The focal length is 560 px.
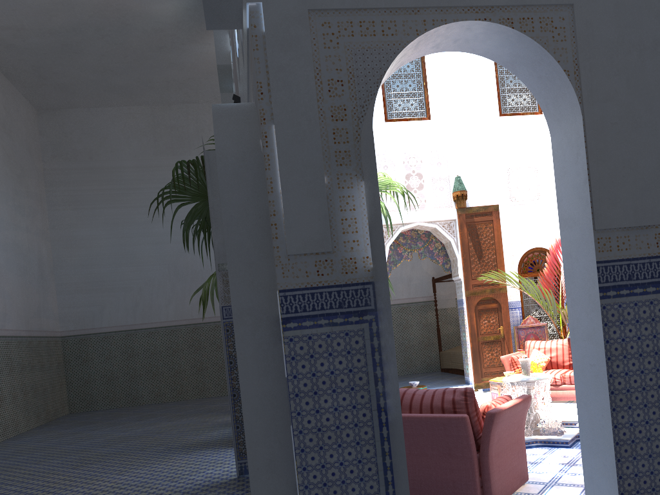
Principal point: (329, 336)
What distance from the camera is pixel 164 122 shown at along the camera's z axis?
988cm

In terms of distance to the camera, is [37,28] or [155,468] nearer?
[155,468]

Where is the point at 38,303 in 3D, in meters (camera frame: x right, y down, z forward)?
(-4.52, -0.51, 8.75)

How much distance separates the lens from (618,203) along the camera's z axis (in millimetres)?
1908

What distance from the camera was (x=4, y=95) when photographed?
8248 mm

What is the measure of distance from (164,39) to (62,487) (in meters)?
6.33

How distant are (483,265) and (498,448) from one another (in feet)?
16.4

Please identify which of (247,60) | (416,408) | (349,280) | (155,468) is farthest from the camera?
(155,468)

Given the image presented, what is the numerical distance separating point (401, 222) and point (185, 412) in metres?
4.07

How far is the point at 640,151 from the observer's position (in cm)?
192

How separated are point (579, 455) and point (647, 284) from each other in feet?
7.77

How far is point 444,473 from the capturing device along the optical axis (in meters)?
3.07

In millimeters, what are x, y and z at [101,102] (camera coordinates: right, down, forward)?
(-3854, -3956, 9522)

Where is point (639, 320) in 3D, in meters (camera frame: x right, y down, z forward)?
(1.06, -0.06, 1.92)

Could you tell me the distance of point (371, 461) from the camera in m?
1.79

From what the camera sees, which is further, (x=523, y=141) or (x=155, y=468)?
(x=523, y=141)

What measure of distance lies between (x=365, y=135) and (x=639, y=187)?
972 millimetres

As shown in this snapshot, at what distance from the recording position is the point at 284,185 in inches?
68.8

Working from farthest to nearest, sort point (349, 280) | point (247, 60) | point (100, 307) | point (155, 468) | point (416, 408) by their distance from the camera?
point (100, 307) > point (155, 468) > point (416, 408) > point (247, 60) > point (349, 280)

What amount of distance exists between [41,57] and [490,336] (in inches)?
290

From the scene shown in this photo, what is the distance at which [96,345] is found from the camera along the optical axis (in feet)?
31.9

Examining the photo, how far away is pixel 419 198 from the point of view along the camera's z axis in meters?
7.66

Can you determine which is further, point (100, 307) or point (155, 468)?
point (100, 307)
